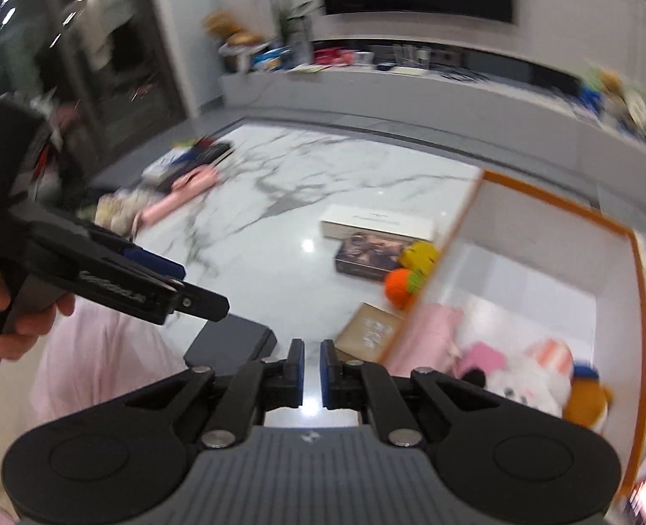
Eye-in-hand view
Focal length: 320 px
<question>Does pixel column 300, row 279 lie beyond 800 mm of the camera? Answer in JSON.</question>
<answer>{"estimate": false}</answer>
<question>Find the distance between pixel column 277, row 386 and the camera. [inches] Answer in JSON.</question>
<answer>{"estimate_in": 3.6}</answer>
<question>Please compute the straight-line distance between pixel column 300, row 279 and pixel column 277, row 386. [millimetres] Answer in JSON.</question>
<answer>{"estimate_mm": 318}</answer>
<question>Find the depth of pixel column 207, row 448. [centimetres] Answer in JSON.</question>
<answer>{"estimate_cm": 5.1}</answer>
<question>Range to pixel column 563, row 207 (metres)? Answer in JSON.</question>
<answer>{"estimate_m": 0.298}</answer>
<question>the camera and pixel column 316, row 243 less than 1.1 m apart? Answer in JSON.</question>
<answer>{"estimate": true}</answer>
